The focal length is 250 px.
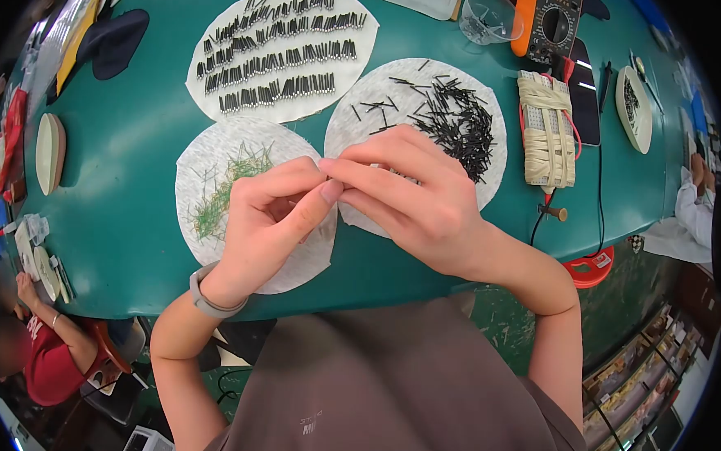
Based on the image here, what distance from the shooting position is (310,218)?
16.7 centimetres

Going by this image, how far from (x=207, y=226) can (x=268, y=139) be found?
0.383 feet

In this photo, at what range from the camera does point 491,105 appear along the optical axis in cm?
22.2

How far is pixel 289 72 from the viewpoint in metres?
0.204

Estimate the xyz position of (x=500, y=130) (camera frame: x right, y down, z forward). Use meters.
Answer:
(0.152, -0.105, 0.230)

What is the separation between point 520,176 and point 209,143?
0.342 meters

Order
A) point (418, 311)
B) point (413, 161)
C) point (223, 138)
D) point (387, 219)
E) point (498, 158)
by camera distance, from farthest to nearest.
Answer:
point (418, 311), point (498, 158), point (223, 138), point (387, 219), point (413, 161)

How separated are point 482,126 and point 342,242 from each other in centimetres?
19.3

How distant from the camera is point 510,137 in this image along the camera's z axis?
0.231 m

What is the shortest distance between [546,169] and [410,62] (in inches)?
7.10

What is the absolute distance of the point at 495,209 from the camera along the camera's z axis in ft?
0.839

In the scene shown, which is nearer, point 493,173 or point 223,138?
point 223,138

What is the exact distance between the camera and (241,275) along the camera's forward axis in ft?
0.558

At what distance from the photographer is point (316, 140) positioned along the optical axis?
228 mm

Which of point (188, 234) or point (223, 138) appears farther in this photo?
point (188, 234)

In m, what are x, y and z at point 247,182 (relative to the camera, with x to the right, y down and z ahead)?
(-0.080, -0.032, 0.165)

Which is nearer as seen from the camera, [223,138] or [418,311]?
[223,138]

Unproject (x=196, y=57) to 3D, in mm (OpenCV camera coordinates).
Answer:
(-172, -187, 184)

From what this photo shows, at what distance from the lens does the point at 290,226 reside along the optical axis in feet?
0.546

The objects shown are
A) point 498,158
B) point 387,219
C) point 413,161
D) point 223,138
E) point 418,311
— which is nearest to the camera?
point 413,161

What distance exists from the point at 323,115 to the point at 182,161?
16.0 centimetres

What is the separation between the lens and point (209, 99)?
20.2cm

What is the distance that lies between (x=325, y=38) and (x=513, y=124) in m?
0.217
